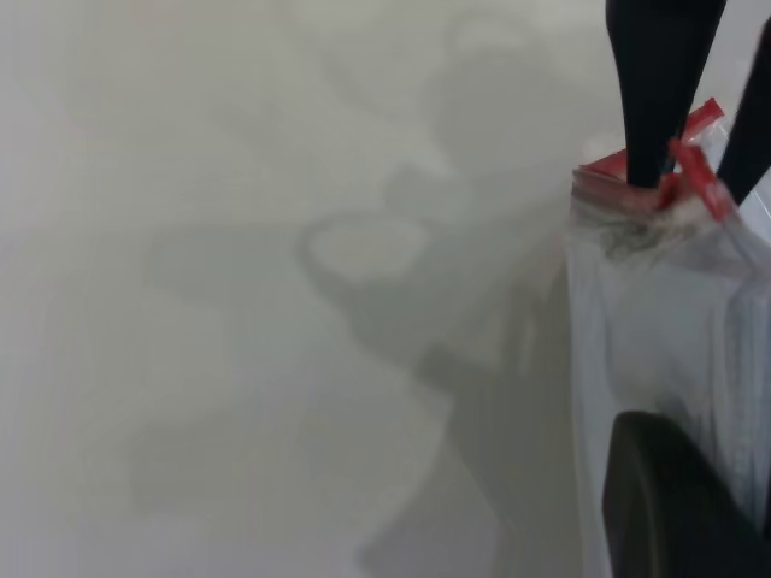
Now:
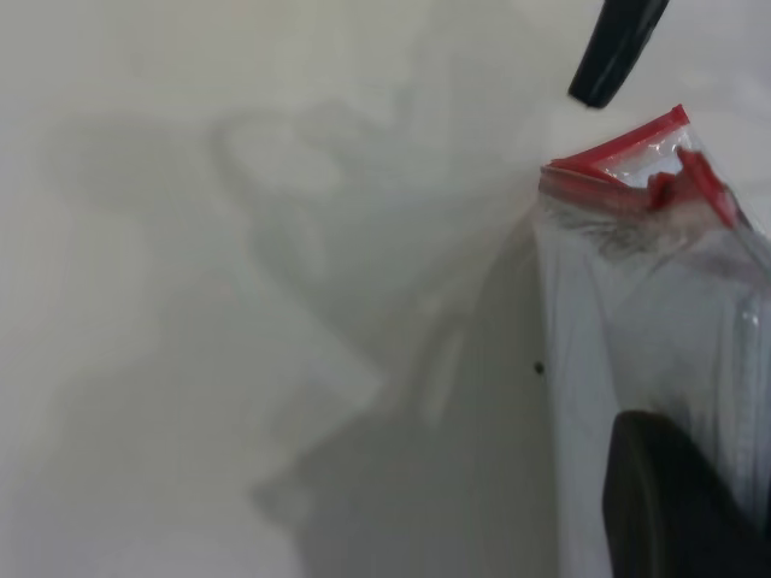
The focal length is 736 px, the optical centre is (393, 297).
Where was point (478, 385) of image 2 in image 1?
[549, 432]
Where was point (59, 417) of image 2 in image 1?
[162, 544]
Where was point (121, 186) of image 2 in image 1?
[178, 316]
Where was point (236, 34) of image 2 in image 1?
[254, 151]
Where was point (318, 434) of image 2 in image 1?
[401, 512]
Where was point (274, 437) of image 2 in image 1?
[359, 524]
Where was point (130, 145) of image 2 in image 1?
[180, 276]
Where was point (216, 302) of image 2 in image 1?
[282, 405]
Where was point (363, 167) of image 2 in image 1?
[394, 245]
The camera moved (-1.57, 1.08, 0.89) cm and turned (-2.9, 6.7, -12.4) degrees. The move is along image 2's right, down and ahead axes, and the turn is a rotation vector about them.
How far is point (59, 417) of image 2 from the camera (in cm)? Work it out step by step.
In image 1: (162, 544)
Lens distortion: small
With the camera's turn undone = (162, 544) rotated by (2.9, -6.7, 12.4) degrees = (22, 448)
Shift in x = 22 - 59 = -37 px
Pixels from centre = 22 - 393 = -371 px
Depth = (focal length * move right - pixels from centre * move ahead) / shift = (736 * (-1.57) - (-371) * 0.89) / (-37) = (-1155.52 - (-330.19)) / (-37) = -825.33 / (-37) = 22.3 cm
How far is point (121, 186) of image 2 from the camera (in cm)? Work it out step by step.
In image 1: (178, 316)
Lens distortion: small
With the camera's turn undone = (178, 316) rotated by (2.9, -6.7, 12.4) degrees = (86, 221)
Shift in x = 86 - 121 = -35 px
Pixels from centre = 86 - 393 = -307 px
Depth = (focal length * move right - pixels from centre * move ahead) / shift = (736 * (-1.57) - (-307) * 0.89) / (-35) = (-1155.52 - (-273.23)) / (-35) = -882.29 / (-35) = 25.2 cm
